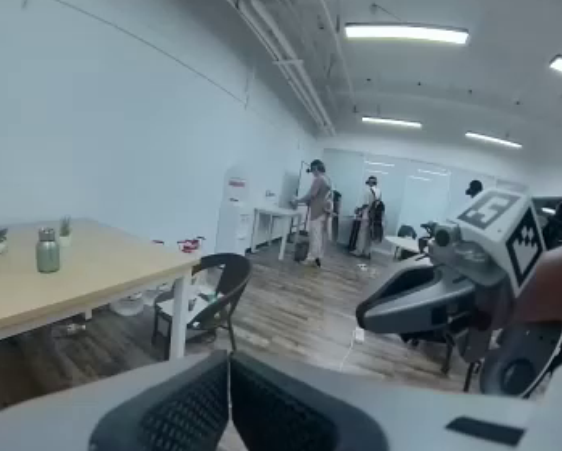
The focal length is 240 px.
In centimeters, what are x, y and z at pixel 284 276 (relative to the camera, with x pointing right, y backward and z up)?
(5.3, -322.0, -67.3)

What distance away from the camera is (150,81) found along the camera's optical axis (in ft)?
5.463

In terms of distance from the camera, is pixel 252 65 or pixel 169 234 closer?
pixel 169 234

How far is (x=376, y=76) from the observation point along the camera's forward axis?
4.942 m

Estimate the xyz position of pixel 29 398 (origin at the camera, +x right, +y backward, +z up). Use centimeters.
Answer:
(-120.5, -64.9, -90.4)

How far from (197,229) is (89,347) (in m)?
1.634

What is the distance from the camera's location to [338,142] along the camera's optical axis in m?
6.239

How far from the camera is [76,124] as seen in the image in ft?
3.831

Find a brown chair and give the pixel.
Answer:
(224,289)

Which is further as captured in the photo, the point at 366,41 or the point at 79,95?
the point at 366,41

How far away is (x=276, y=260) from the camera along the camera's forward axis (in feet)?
12.683

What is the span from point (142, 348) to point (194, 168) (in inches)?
69.94

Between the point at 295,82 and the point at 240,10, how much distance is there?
1824 millimetres

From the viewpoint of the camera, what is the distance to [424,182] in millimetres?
5637

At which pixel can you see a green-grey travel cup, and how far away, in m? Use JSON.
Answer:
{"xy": [47, 252], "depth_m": 0.536}

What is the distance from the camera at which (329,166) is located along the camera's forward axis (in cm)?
628.9

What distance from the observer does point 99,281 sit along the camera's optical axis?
599mm

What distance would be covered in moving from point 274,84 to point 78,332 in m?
4.375

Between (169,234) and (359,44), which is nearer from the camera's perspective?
(169,234)
